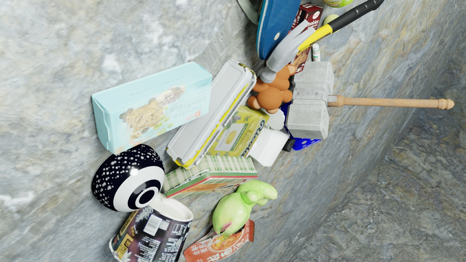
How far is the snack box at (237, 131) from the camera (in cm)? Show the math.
Edge pixels: (206, 154), (269, 116)
True span ~ 15.3 cm
Apparent span = sqrt((269 - 206)**2 + (154 - 116)**2) = 74 px
Focal length ~ 330 px
Distance from the camera = focal length * true span / apparent span = 330 * 15.3 / 74 = 68.2 cm
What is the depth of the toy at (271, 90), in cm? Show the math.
Edge pixels: (249, 105), (295, 66)
True span ~ 12.4 cm
Apparent span = sqrt((295 - 249)**2 + (105 - 66)**2) = 60 px
Distance from the camera = focal length * true span / apparent span = 330 * 12.4 / 60 = 68.2 cm
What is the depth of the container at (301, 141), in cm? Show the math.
Edge pixels: (280, 106), (310, 145)
True span ~ 12.8 cm
Apparent span = sqrt((310 - 280)**2 + (145 - 106)**2) = 49 px
Distance from the camera = focal length * true span / apparent span = 330 * 12.8 / 49 = 86.2 cm
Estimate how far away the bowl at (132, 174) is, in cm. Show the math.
Edge pixels: (92, 177), (164, 177)
True span ~ 11.8 cm
Apparent span = 164 - 92 = 72 px
Distance from the camera = focal length * true span / apparent span = 330 * 11.8 / 72 = 54.1 cm
